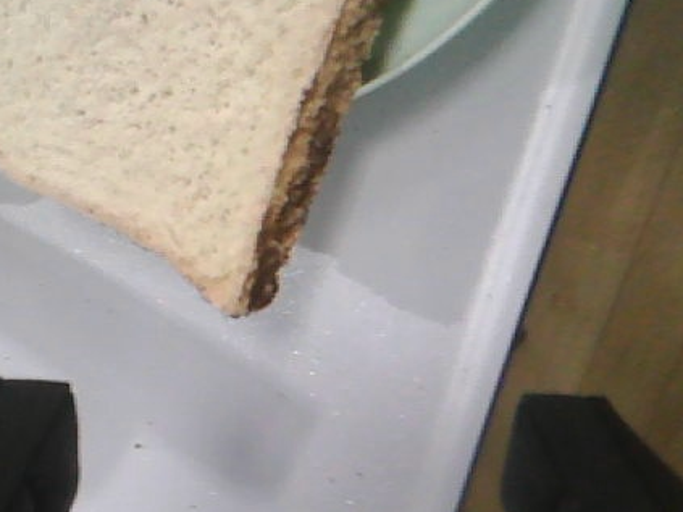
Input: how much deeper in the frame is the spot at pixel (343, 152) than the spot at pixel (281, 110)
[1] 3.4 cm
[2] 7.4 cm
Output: 1
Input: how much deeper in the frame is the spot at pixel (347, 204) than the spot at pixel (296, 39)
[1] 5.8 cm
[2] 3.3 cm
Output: 2
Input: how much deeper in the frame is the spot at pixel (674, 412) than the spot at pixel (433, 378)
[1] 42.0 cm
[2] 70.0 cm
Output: 2
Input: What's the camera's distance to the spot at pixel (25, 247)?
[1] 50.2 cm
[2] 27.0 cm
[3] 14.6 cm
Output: 2
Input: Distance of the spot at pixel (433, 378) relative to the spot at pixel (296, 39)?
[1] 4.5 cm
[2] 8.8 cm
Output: 2
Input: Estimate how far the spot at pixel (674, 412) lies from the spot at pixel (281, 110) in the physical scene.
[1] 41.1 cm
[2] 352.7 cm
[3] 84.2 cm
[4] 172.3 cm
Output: 3
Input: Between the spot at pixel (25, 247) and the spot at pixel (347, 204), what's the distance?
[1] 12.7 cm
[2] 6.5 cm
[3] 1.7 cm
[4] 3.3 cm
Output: 1
